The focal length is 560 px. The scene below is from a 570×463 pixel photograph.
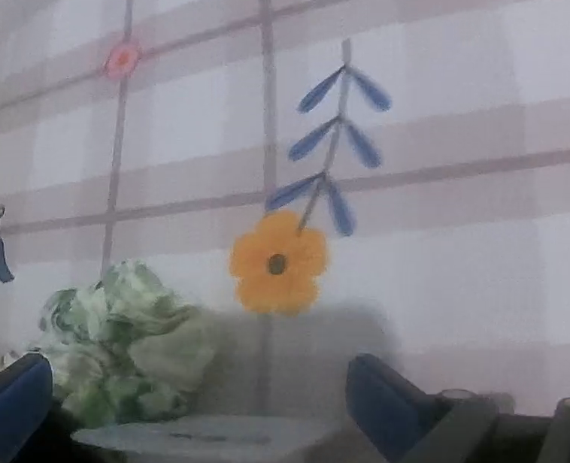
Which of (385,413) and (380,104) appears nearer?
(385,413)

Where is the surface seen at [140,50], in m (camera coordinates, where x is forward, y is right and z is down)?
(0.230, -0.060, -0.079)

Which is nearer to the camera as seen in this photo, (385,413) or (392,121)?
(385,413)

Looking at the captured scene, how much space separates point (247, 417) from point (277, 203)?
70 mm

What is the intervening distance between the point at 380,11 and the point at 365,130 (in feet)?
0.142

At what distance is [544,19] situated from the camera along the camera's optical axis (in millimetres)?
155

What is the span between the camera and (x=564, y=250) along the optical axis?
144 mm

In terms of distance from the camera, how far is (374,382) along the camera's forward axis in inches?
4.61

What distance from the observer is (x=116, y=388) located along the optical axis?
6.89 inches

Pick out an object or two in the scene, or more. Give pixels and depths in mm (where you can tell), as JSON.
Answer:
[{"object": "mat", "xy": [452, 73], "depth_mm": 168}, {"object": "crumpled green-and-white cloth", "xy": [130, 351]}, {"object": "white lidded cup", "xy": [204, 449]}]

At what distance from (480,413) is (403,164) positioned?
9.3 cm

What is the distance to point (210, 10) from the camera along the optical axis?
0.216 metres

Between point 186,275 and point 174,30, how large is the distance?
10.4cm

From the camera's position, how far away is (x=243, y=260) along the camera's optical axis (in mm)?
188

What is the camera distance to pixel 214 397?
0.181m

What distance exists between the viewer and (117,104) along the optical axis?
23.0 centimetres

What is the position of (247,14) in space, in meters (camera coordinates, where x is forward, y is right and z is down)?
(0.207, -0.012, -0.084)

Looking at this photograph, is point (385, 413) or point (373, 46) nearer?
point (385, 413)
